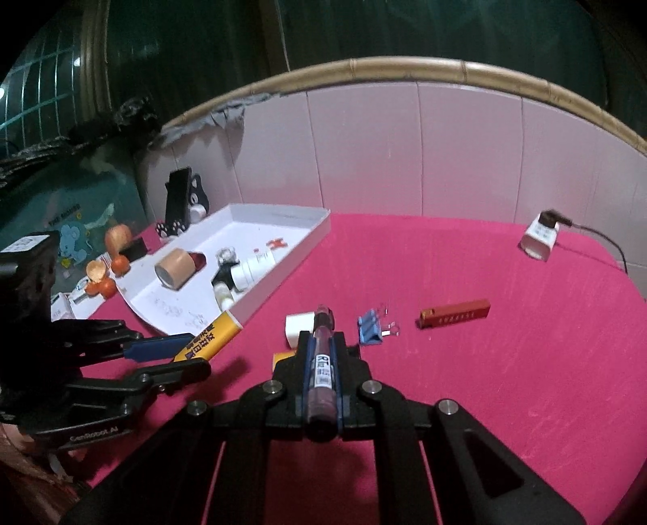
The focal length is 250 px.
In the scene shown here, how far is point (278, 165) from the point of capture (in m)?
0.475

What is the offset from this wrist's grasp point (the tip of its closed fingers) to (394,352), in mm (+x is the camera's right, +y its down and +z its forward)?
(67, 38, 87)

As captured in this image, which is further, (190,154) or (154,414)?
(190,154)

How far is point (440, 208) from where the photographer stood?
1.369ft

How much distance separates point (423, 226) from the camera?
0.402 meters

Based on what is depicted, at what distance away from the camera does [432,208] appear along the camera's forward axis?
1.393ft

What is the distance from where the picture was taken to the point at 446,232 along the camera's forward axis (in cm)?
37.8

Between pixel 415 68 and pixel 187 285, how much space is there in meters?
0.546

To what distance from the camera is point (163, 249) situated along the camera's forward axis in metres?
0.396

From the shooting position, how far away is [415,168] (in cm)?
39.4

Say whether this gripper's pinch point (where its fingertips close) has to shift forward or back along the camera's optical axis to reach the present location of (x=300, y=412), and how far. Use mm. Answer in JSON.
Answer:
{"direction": "back", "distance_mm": 61}

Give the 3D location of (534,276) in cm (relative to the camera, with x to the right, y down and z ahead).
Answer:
(29.6, 0.6, 25.1)

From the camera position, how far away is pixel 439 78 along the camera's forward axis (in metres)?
0.308

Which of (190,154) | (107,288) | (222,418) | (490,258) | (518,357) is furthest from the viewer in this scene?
(190,154)

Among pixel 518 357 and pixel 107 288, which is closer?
pixel 518 357

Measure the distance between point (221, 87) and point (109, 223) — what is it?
525 mm

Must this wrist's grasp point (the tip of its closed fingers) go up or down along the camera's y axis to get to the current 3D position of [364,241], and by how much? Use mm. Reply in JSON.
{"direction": "up", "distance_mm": 86}

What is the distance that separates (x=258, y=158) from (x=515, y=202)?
0.528m

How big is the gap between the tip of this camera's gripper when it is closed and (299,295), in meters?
0.178

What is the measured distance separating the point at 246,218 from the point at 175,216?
7.25 inches

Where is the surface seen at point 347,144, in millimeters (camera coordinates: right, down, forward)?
(48, -234, 409)

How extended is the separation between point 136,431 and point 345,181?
502 millimetres

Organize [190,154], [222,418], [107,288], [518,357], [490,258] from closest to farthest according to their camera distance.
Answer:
1. [222,418]
2. [518,357]
3. [490,258]
4. [107,288]
5. [190,154]

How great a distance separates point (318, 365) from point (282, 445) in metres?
0.124

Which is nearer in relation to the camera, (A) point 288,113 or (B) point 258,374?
(B) point 258,374

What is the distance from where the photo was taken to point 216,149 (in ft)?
1.604

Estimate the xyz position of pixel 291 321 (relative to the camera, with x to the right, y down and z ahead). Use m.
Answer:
(-0.028, 0.046, 0.235)
